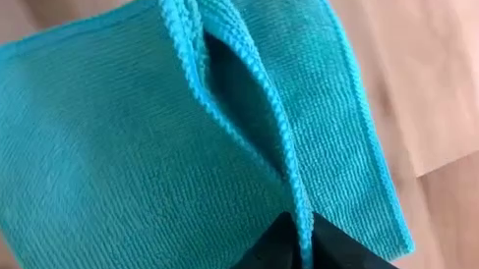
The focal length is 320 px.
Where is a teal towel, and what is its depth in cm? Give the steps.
Location: (160, 124)
Endpoints: (0, 226), (368, 110)
Size in pixels = √((368 - 0)² + (226 - 110)²) = 386 px
True size ≈ 16.8 cm
Depth = focal length × true size / size in pixels = 320 × 16.8 / 386 = 13.9 cm
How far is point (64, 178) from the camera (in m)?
0.13
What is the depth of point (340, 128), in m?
0.14
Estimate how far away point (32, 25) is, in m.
0.13
